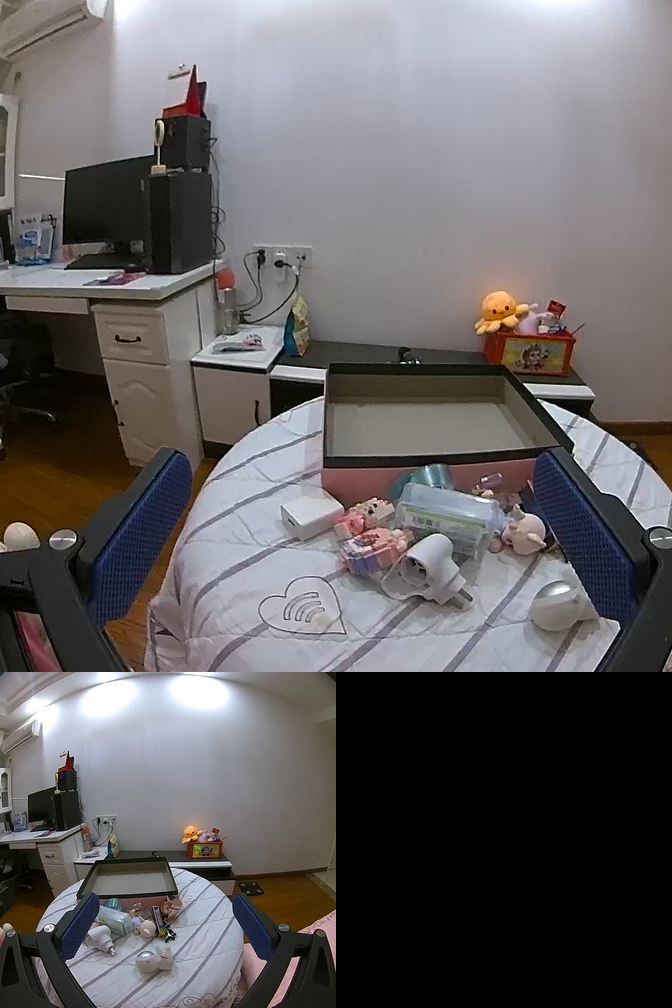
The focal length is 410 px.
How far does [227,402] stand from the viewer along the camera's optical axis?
4.805 ft

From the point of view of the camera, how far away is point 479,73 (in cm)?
130.1

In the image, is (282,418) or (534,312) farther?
(534,312)

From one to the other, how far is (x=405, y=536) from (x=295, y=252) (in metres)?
1.423

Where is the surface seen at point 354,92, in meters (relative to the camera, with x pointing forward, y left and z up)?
(1.401, -0.060, 0.941)

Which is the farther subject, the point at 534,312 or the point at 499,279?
the point at 499,279

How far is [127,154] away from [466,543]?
6.465ft

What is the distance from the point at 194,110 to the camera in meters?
1.309

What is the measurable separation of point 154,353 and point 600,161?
6.036 feet

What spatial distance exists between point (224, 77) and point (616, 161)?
5.520 feet

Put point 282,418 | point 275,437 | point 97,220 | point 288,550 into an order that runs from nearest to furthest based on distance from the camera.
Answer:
point 288,550 → point 275,437 → point 282,418 → point 97,220

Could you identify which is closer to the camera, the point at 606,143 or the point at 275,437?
the point at 275,437

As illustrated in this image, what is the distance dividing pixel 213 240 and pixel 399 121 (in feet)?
2.867

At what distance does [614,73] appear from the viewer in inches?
46.46

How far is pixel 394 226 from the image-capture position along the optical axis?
61.04 inches

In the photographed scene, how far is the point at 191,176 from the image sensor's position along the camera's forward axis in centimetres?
135.6

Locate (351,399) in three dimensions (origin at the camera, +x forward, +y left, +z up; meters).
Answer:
(0.609, -0.024, -0.095)

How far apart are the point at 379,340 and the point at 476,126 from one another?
0.956 m

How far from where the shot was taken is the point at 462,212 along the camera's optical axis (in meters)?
1.493

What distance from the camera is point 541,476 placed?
10.2 cm

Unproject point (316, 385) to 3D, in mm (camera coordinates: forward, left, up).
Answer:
(1398, 65, -167)

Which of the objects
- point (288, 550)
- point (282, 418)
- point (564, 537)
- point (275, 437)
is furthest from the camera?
point (282, 418)

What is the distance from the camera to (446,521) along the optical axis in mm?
317
